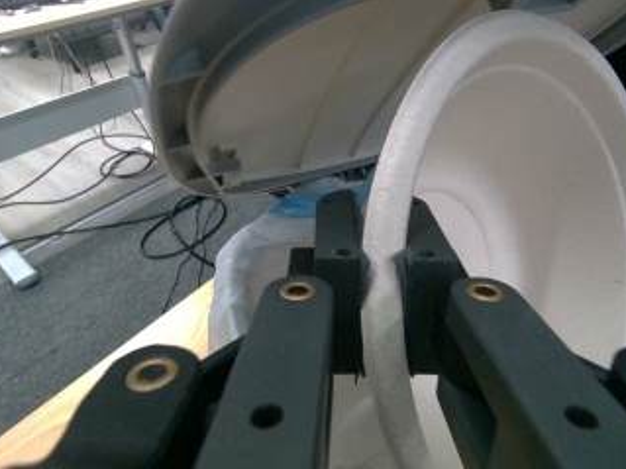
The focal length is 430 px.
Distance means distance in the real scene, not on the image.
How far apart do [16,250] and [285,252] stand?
1.706 m

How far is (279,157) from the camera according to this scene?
0.680 ft

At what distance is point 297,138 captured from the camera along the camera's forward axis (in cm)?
19.4

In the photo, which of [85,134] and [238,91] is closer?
[238,91]

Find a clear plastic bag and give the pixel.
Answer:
(242, 260)

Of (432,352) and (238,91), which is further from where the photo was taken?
(238,91)

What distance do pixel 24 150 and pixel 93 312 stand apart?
0.740 meters

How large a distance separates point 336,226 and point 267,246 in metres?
0.138

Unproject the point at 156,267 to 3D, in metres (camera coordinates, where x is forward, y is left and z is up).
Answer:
(1.519, 0.544, -0.116)

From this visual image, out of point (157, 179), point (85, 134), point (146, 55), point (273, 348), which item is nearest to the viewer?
point (273, 348)

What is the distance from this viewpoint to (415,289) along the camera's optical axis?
0.270ft

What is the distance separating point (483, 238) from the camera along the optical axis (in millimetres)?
194

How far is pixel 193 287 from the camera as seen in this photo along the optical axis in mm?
1439

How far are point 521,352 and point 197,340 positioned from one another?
0.457 meters

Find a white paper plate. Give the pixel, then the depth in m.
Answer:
[534, 195], 0.185 m

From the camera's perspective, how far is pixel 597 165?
17.3 centimetres

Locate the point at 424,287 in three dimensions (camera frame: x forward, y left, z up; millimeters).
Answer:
(82, -22, -10)

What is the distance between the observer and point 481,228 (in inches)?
7.60

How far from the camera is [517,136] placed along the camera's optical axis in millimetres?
173
